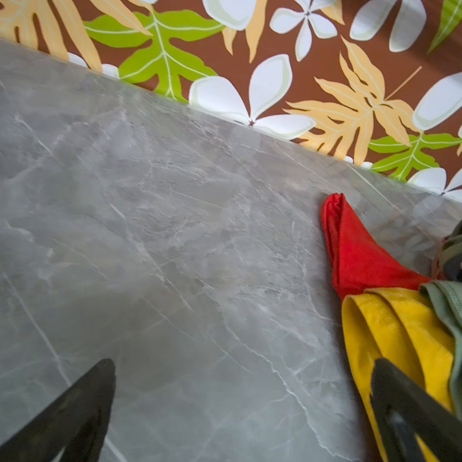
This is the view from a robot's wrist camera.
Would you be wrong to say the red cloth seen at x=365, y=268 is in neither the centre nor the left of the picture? no
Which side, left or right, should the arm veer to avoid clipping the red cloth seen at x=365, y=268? left
